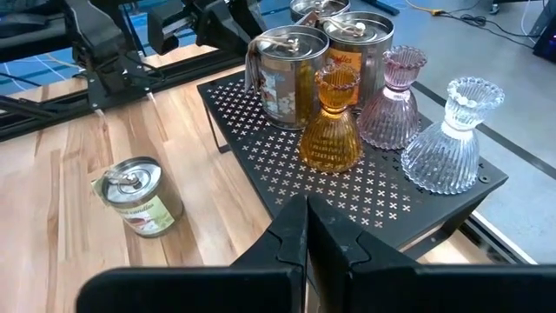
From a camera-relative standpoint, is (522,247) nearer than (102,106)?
No

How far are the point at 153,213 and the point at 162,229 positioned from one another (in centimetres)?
4.1

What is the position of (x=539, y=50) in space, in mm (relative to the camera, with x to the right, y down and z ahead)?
(1913, -801, 2097)

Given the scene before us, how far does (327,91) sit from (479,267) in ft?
0.69

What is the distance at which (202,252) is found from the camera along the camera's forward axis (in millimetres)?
372

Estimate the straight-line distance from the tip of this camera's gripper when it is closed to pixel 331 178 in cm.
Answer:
17.0

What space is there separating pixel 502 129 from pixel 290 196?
5.980 feet

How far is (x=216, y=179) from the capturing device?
0.45m

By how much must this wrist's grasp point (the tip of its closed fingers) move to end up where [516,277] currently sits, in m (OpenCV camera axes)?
(0.019, -0.003, -0.074)

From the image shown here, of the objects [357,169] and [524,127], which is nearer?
[357,169]

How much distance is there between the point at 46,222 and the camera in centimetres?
41.7

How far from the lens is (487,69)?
200.8 centimetres

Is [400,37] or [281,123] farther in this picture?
[400,37]

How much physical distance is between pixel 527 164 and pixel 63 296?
6.093 ft

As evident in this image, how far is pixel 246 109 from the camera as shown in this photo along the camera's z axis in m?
0.35

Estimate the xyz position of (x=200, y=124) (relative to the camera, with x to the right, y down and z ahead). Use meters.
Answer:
(-0.161, -0.064, 0.545)

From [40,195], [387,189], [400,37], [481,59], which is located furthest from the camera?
[400,37]

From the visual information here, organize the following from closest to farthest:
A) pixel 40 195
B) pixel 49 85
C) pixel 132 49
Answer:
pixel 40 195, pixel 49 85, pixel 132 49

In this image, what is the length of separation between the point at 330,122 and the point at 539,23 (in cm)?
297.4

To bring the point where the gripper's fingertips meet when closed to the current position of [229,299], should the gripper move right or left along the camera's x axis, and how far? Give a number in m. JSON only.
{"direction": "left", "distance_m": 0.017}

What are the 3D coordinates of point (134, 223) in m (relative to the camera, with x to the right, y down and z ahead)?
(-0.192, 0.084, 0.360)

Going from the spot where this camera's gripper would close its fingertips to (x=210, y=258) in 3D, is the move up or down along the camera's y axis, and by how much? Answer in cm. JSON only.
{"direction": "down", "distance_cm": 11.3}

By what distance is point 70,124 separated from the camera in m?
0.57

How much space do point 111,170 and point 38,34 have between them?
0.66 m

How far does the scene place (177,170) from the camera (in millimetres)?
470

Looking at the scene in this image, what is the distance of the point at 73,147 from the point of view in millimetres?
521

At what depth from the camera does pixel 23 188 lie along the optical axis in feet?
1.51
